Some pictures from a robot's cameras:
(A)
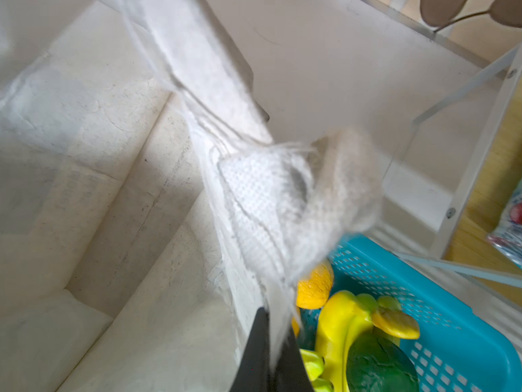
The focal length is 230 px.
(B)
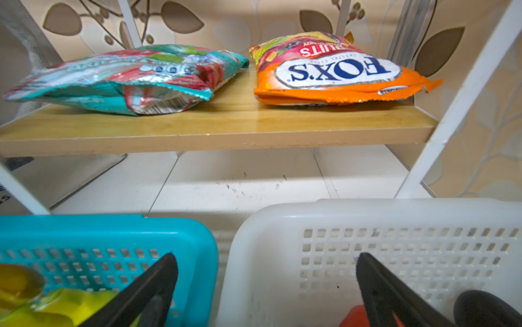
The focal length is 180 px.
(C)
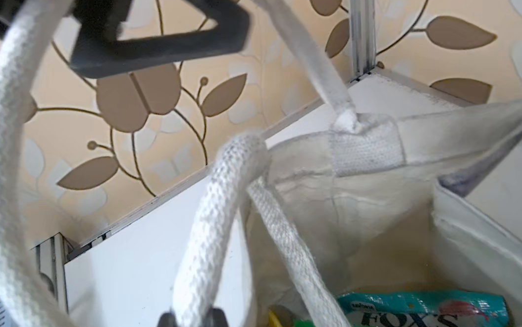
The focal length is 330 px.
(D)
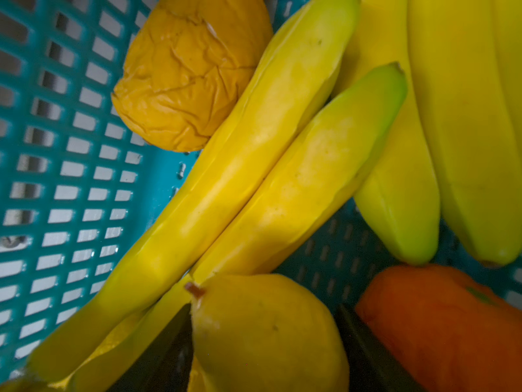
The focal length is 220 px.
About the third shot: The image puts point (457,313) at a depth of 12.4 inches.
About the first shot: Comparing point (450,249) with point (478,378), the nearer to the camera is point (450,249).
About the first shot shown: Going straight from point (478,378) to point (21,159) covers 18.2 inches.
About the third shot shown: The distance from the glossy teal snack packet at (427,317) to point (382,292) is 1.6 inches.
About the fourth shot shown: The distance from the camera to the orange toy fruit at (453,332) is 2.7 inches.
